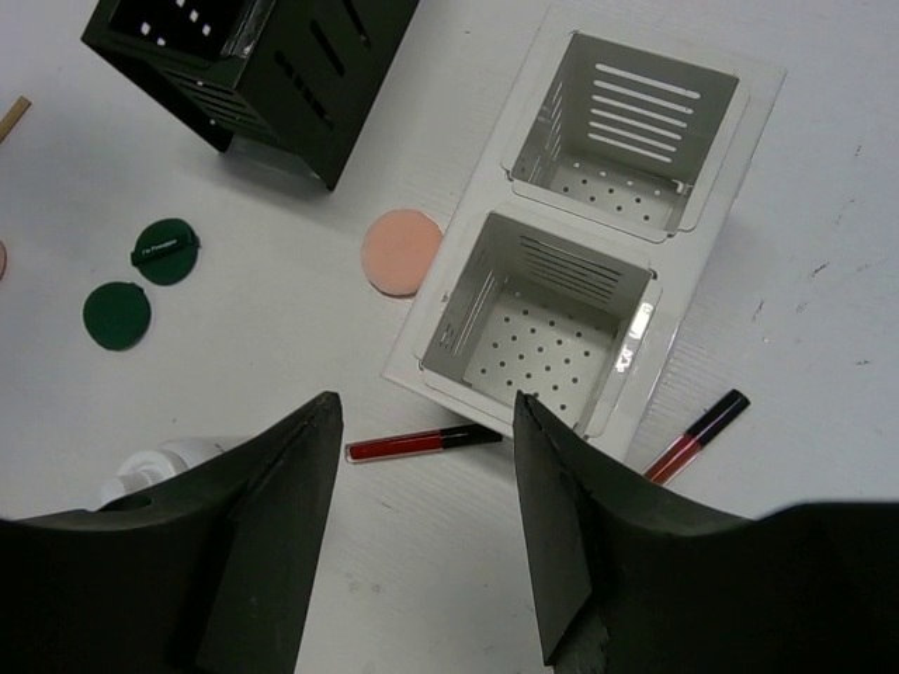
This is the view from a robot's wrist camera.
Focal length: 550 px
If this shot were displayed unmirrored, unlike a selfie preview, is the red pencil-like tube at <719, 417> on the right or left of the white bottle at <145, 469>?
A: left
B: right
Answer: B
Which sits closer to the frame's right border: the red pencil-like tube or the white bottle at <145, 469>?
A: the red pencil-like tube
B: the white bottle
Answer: A
Taking x to grow rightward, would the offset dx = x_centre - x_object for the black organizer at <278, 73> be positive or negative?
A: positive
B: negative
Answer: A
If the arm reached for the image centre instead of the black organizer at <278, 73>, which way would it need to shift to reach the black organizer at <278, 73>, right or left?
A: left
B: right
Answer: A
